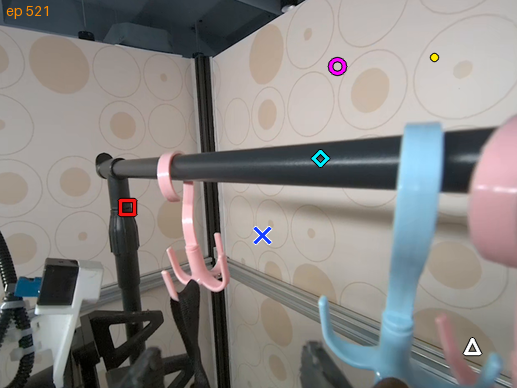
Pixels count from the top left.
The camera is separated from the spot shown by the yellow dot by 14.5 inches.
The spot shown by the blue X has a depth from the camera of 25.8 inches.
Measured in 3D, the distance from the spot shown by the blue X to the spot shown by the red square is 15.0 inches.
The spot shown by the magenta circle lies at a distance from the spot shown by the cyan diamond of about 15.9 inches.
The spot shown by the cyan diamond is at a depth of 4.6 inches.
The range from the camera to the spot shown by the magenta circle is 18.3 inches.
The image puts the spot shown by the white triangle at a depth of 14.9 inches.
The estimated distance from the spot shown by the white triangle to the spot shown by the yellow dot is 13.5 inches.
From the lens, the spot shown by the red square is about 12.4 inches away.
